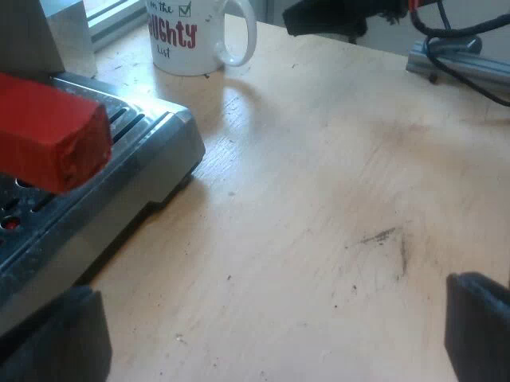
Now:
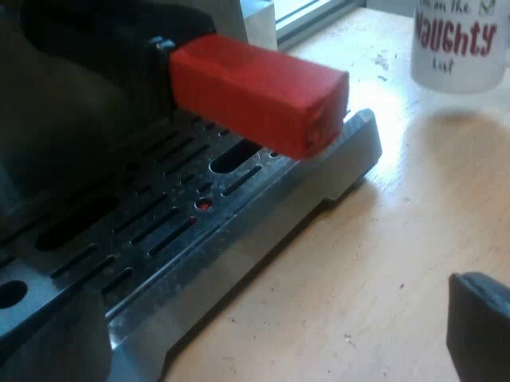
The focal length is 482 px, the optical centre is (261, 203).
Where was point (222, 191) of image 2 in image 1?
[32, 207]
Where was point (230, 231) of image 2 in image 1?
[43, 249]
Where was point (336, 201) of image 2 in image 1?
[163, 203]
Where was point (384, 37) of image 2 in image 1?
hidden
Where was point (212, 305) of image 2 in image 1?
hidden
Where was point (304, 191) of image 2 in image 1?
[126, 197]
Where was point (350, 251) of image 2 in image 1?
[179, 251]
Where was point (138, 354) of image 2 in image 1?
out of view
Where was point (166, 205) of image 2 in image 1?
out of view
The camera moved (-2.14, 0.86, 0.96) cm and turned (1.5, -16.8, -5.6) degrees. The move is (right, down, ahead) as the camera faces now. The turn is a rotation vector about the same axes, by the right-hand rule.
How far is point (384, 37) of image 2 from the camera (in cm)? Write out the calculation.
Same point in image 1: hidden, so can't triangulate
Depth by eye ≈ 58.6 cm
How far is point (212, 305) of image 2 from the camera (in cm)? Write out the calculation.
Same point in image 1: hidden, so can't triangulate
Depth by eye ≈ 27.7 cm
